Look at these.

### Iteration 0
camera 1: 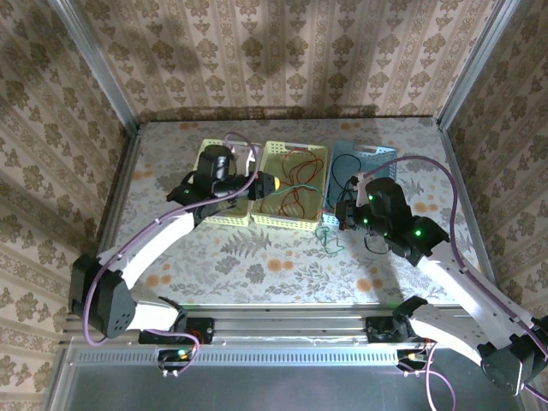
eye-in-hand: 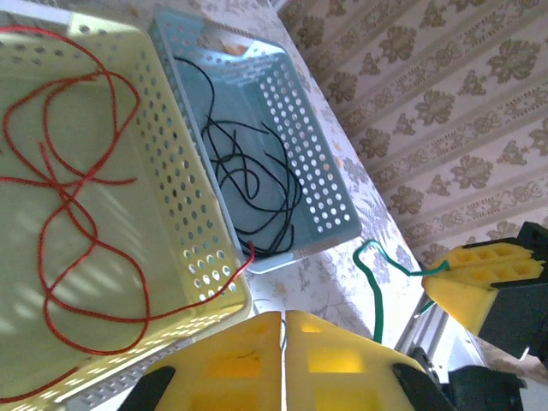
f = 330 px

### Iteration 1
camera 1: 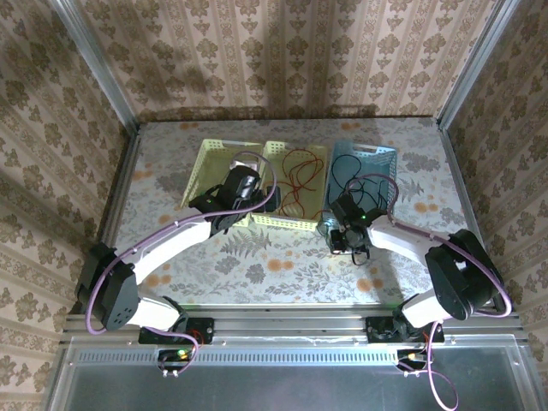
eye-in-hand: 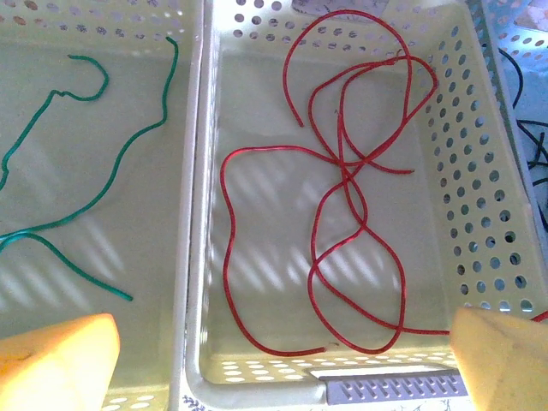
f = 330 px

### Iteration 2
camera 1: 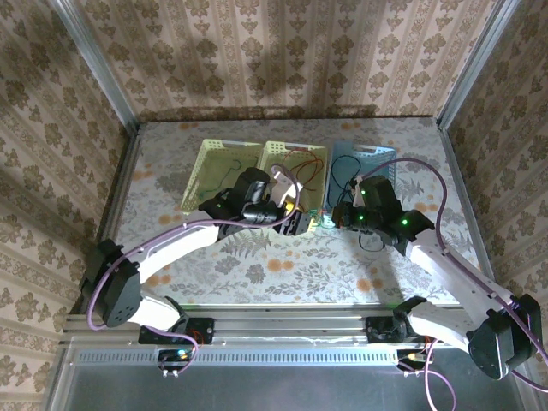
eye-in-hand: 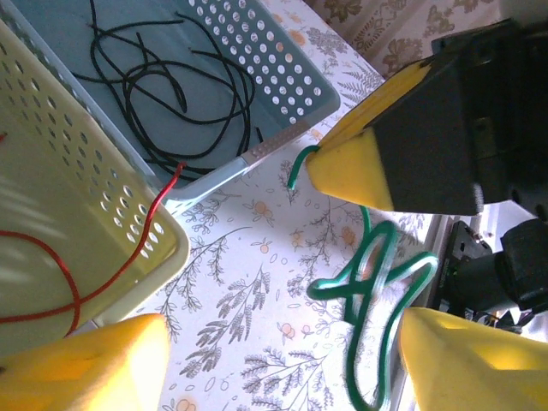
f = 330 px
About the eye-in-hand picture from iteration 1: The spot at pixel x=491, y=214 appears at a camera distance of 23.5 cm.
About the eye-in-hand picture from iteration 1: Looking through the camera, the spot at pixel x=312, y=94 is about 30.7 cm away.
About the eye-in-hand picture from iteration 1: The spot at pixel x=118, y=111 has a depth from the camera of 26.9 cm.
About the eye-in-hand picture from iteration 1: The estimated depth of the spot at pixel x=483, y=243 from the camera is 24.0 cm.
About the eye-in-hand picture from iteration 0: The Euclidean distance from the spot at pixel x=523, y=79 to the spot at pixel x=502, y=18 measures 10.3 cm.
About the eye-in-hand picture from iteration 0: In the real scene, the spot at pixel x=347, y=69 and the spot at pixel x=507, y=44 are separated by 28.3 cm, point to point.
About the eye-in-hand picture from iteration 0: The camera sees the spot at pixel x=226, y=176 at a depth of 41.5 cm.
